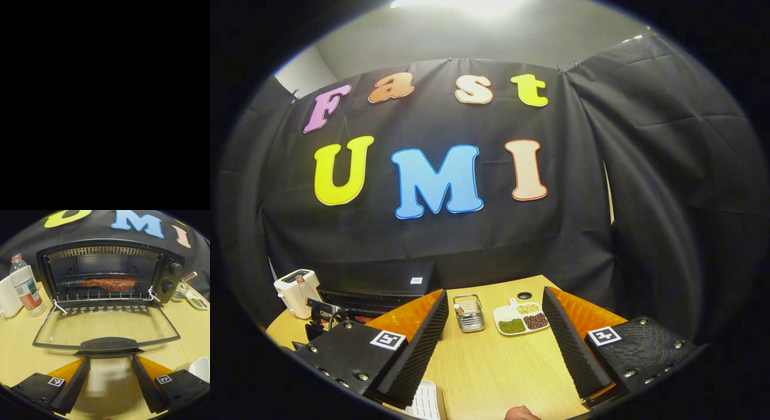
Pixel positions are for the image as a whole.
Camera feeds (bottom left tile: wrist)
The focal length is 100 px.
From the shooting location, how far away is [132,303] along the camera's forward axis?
0.262 m

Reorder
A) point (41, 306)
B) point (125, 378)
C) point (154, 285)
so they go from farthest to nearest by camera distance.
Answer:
1. point (41, 306)
2. point (154, 285)
3. point (125, 378)

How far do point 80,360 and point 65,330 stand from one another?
10.3 cm

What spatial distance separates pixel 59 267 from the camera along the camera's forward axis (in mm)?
214

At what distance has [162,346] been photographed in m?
0.170

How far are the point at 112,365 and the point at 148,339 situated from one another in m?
0.098

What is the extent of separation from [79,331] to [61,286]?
0.158 m

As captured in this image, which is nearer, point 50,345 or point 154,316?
point 50,345

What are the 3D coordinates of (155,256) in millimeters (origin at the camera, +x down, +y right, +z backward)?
(-159, 117, -155)

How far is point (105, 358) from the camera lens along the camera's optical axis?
160mm

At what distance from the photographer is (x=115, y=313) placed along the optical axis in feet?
0.822

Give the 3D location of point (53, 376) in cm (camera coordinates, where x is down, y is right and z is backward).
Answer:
(7.9, -5.9, -7.2)

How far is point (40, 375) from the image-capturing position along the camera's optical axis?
0.062 metres

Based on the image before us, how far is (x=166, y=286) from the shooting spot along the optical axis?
193 millimetres

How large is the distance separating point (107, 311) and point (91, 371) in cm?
17.3

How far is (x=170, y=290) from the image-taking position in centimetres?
20.0

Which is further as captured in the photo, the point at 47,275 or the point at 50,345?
the point at 47,275
